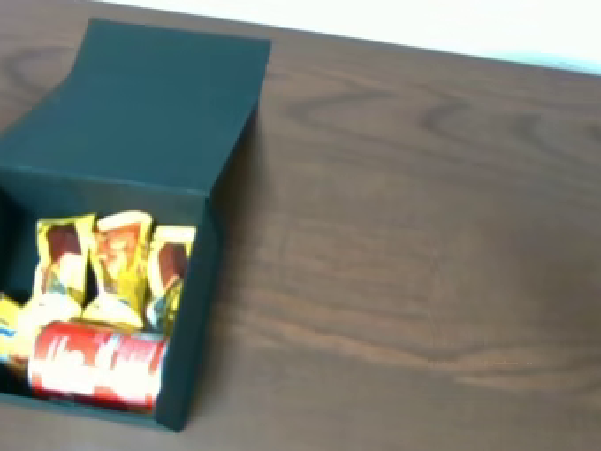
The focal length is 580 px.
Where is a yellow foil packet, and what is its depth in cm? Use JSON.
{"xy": [64, 236], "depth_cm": 49.4}
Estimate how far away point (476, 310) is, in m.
0.51
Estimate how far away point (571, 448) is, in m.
0.47
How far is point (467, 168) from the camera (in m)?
0.56
